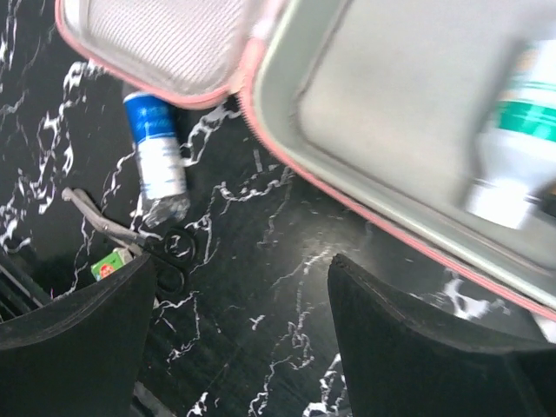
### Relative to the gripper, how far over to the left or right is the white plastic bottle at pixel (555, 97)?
right 0.155m

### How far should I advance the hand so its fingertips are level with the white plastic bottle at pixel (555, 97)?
0.070m

